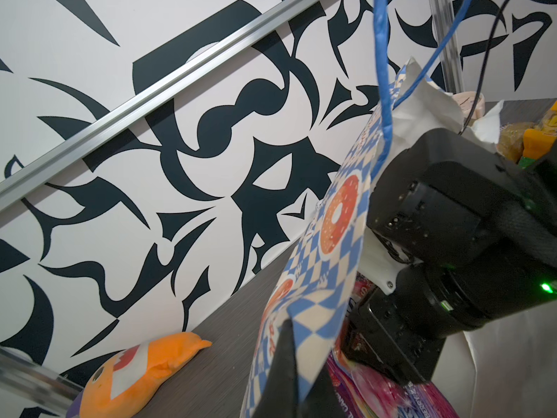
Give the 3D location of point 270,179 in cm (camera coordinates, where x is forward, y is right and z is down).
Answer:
(57.3, -1.7, -6.8)

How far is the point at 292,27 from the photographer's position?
1.616 ft

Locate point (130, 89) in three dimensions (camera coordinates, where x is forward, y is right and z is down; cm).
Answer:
(43.0, -26.0, -19.7)

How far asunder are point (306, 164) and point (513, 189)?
498 millimetres

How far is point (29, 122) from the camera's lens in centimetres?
39.8

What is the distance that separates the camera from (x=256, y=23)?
44.1 centimetres

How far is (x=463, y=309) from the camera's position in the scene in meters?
0.155

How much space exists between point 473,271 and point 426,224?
0.053 meters

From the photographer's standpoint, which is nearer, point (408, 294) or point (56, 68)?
point (408, 294)

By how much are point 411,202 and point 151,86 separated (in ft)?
1.582

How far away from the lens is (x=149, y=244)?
0.517 meters

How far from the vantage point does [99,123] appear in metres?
0.406

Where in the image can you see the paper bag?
[318, 275]

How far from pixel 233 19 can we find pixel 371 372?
0.564m

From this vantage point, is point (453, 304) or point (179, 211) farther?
point (179, 211)

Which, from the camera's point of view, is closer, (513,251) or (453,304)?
(513,251)

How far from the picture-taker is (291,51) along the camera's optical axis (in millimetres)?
507

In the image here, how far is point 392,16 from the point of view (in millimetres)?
563
